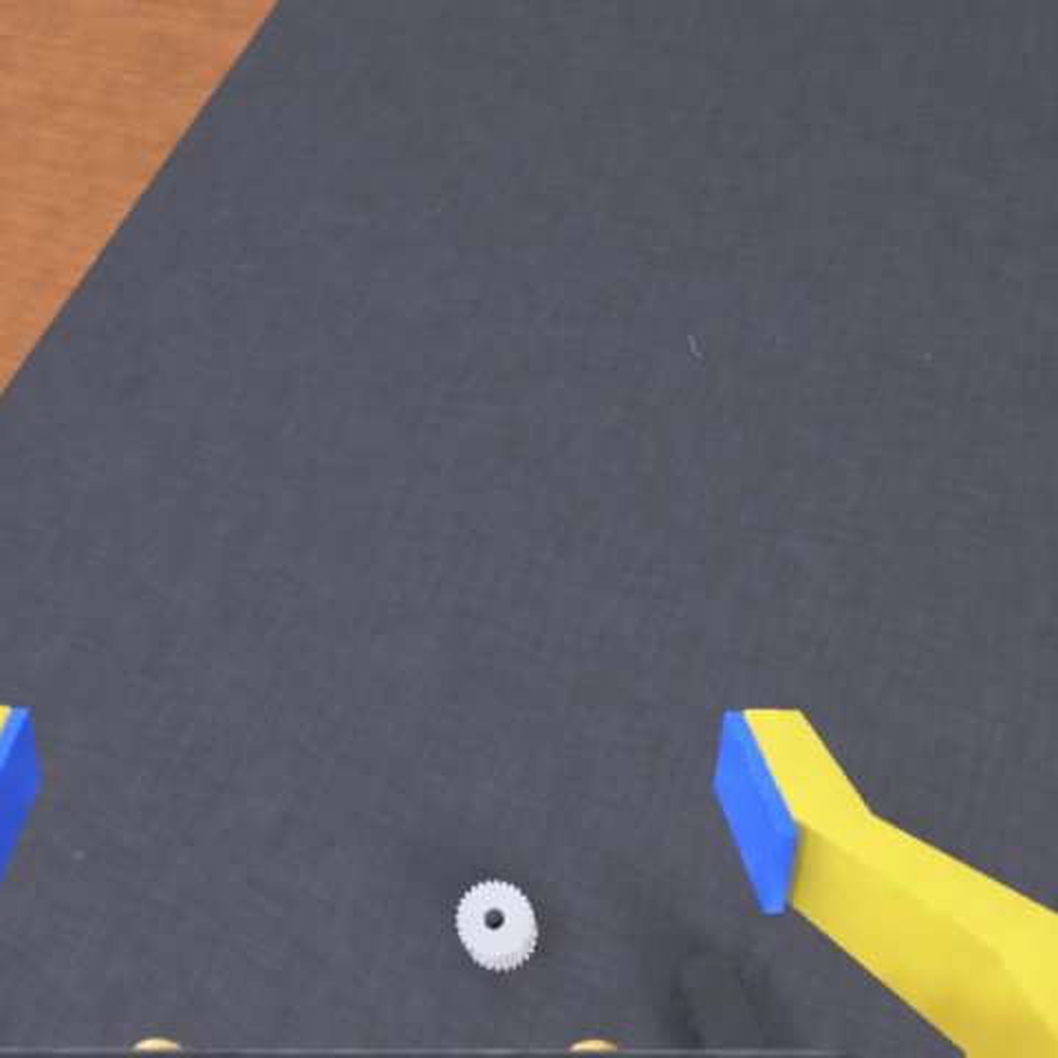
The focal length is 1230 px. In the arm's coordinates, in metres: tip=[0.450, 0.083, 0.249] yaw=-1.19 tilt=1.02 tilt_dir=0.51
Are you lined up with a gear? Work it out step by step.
Gear: at (488, 913)
Going straight down, the gripper lands at: (514, 1014)
Gap right in the picture ≈ -0.005 m
Gap up in the picture ≈ 0.022 m
Picture right, in the arm's axes = (cos(yaw), sin(yaw)) = (cos(-1.19), sin(-1.19)) = (0.372, -0.928)
Picture up, in the arm's axes = (-sin(yaw), cos(yaw)) = (0.928, 0.372)
Move = gap right × picture right + gap up × picture up = -0.005 × (0.372, -0.928) + 0.022 × (0.928, 0.372) = (0.019, 0.013) m
Goal = tip + move = (0.450, 0.083) + (0.019, 0.013) = (0.469, 0.096) m
Length of the move = √(0.019² + 0.013²) = 0.023 m
Lined up (within 0.02 m)? 0.023 ≥ 0.02, so no
